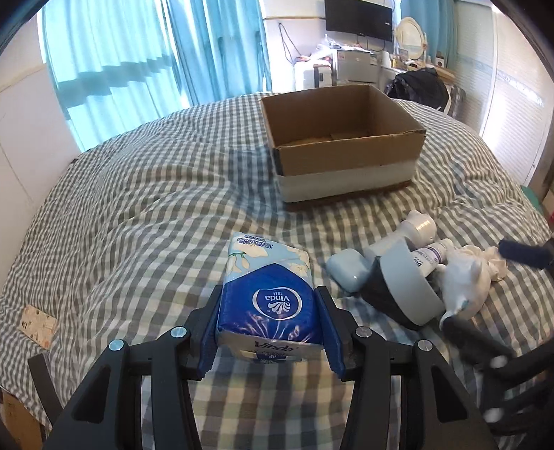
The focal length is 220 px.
Input: I'd like the distance from the camera to the bed seen at (154,191). (Unit: cm)
Output: 29.6
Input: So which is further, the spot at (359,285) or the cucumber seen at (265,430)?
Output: not in this picture
